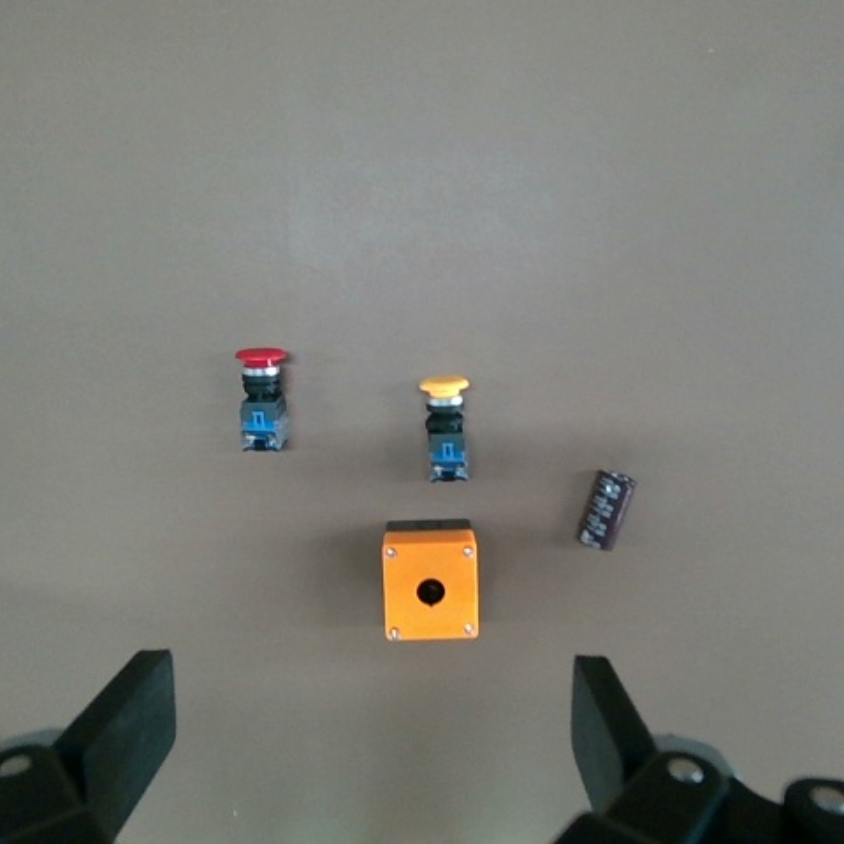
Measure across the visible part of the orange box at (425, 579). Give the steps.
Physical size ≈ 7.1 cm
Opposite edges: (384, 581), (477, 578)
Apparent size = √((477 - 384)² + (581 - 578)²) = 93 px
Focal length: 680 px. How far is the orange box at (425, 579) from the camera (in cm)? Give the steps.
Distance = focal length · physical size / apparent size = 680 · 7.1 / 93 = 51.9 cm
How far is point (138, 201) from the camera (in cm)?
53.1
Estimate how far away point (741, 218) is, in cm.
53.6
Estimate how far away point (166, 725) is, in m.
0.15
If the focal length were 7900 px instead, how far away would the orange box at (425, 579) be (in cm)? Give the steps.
Distance = focal length · physical size / apparent size = 7900 · 7.1 / 93 = 603.1 cm
